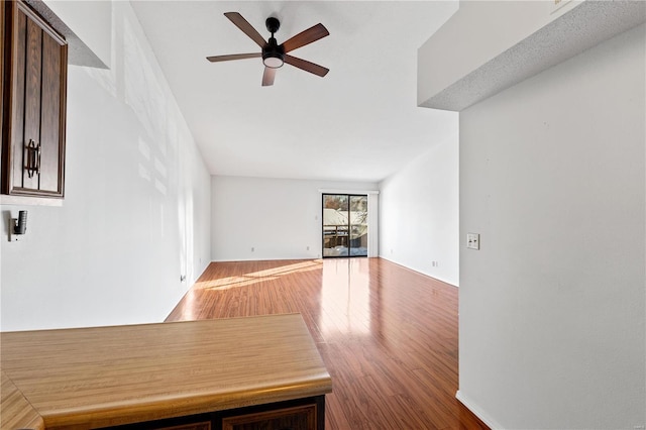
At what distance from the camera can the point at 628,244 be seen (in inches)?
41.3

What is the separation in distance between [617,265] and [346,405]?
1653 mm

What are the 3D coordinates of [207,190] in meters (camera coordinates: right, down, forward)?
(-2.84, -0.61, 6.55)

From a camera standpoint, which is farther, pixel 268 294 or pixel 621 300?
pixel 268 294

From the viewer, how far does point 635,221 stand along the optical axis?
40.6 inches

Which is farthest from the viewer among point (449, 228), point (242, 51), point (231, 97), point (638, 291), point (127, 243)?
point (449, 228)

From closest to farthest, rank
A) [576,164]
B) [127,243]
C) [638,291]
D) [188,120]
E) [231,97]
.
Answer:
[638,291], [576,164], [127,243], [231,97], [188,120]

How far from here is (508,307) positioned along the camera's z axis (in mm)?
1546

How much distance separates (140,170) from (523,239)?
2.92 meters

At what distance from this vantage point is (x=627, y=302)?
1.05 metres

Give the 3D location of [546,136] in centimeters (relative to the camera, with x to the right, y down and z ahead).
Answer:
(114, -40, 135)

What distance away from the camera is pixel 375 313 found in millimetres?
3465

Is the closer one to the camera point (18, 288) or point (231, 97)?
point (18, 288)

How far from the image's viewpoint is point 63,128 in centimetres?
102

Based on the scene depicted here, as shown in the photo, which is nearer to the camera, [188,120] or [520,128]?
[520,128]

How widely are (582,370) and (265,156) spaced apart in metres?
5.67

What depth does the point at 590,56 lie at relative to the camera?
1.18 m

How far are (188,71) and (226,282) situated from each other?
3.52 m

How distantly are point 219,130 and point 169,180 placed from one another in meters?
1.69

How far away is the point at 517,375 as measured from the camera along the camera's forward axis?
148cm

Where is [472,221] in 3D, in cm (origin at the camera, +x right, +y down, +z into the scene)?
(101, 4, 180)

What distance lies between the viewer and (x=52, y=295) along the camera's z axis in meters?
1.30

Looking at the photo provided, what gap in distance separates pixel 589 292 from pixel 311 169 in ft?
19.6
